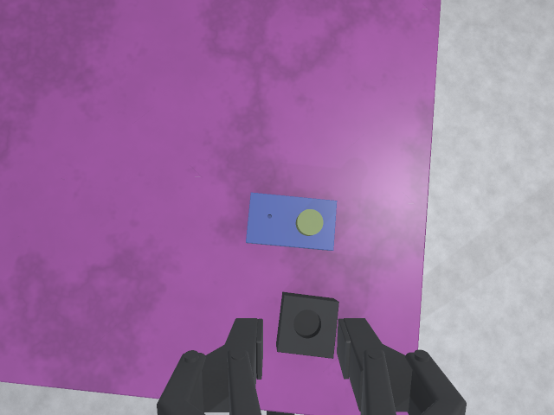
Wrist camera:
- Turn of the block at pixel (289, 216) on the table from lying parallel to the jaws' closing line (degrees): 5 degrees
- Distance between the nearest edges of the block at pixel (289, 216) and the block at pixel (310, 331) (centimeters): 6cm
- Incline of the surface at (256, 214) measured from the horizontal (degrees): 0 degrees
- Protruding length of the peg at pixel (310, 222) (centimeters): 2cm
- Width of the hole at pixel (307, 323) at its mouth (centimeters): 3cm
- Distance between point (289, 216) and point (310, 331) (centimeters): 14cm
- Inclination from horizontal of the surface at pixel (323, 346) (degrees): 0 degrees
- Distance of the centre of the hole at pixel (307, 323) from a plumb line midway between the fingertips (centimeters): 6cm
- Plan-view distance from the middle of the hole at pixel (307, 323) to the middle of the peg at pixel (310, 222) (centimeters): 11cm
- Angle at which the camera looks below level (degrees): 82 degrees
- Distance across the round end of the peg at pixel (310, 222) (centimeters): 3cm
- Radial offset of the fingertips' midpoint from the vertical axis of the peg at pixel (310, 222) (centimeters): 8cm
